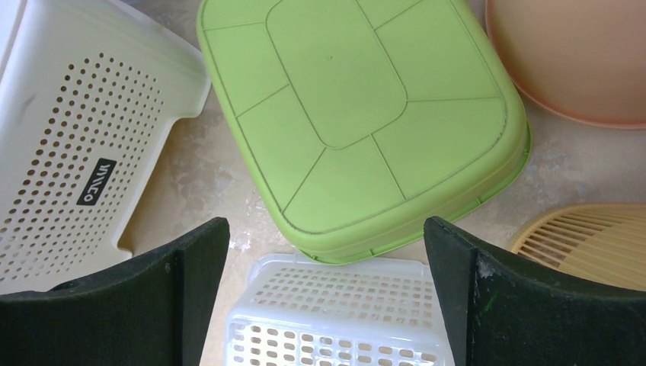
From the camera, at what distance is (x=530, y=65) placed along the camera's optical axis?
32.2 cm

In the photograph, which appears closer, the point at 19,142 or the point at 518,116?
the point at 518,116

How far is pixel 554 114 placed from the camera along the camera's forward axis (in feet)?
1.015

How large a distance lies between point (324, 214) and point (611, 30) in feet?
1.048

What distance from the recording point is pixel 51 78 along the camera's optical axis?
0.906ft

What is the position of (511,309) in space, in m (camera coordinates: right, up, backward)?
(0.045, -0.031, -0.081)

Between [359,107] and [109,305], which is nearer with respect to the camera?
[109,305]

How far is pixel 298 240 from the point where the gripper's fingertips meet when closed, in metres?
0.152

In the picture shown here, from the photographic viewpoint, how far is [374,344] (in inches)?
9.91

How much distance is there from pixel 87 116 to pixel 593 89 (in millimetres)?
483

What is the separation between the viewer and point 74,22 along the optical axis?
0.275 m

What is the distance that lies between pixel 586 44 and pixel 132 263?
404mm

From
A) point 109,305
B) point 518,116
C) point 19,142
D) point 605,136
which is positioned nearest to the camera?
point 109,305

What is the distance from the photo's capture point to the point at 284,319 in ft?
0.907

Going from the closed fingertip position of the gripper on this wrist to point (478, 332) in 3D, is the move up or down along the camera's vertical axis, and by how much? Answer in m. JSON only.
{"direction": "down", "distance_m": 0.028}

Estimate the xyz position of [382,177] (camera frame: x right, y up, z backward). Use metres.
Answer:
(0.045, 0.009, -0.277)

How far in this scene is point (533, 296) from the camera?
0.072 m

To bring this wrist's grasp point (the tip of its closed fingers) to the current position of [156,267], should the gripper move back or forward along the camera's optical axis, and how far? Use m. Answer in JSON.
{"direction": "back", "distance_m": 0.063}

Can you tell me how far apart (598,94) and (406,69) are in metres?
0.189

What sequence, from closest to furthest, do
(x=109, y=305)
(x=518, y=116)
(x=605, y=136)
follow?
(x=109, y=305), (x=518, y=116), (x=605, y=136)

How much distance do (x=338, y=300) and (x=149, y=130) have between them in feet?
0.948

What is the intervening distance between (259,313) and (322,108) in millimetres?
189

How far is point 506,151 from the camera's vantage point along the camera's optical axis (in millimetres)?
254

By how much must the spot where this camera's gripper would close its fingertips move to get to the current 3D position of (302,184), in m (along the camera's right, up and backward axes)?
(-0.022, 0.019, -0.148)

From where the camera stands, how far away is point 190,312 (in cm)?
10.7

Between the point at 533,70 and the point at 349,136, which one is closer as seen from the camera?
the point at 349,136

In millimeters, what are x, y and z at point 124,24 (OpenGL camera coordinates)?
(-198, 158, -314)
